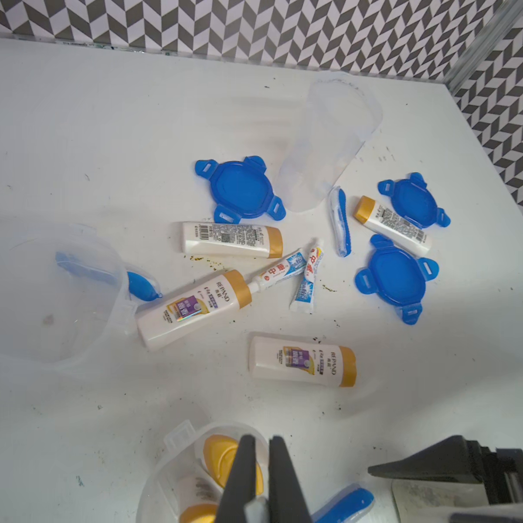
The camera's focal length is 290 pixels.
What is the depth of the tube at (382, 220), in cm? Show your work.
True span ≈ 12.0 cm
Opposite edges: (357, 205), (429, 248)
Span in pixels = √((429 - 357)² + (248 - 205)²) = 84 px
Depth = focal length · true span / span in pixels = 290 · 12.0 / 84 = 41.4 cm
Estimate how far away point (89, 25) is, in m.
0.421
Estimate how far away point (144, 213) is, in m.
0.355
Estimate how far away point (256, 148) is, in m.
0.450
